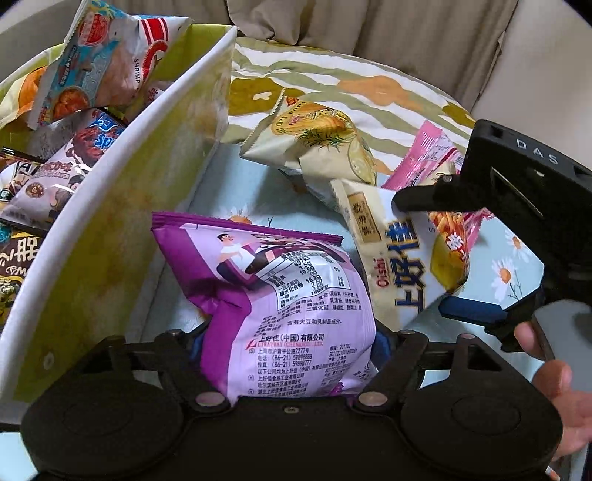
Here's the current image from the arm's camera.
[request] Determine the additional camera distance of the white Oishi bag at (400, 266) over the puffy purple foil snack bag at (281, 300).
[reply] about 0.047 m
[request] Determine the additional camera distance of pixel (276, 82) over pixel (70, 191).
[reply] about 0.566 m
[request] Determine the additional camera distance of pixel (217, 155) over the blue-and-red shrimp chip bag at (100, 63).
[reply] about 0.136 m
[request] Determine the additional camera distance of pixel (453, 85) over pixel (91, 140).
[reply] about 0.857 m
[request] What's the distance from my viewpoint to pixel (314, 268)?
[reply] about 0.107 m
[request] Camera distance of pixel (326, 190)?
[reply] about 0.191 m
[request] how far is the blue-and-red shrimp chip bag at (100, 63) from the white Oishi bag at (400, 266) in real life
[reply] about 0.238 m
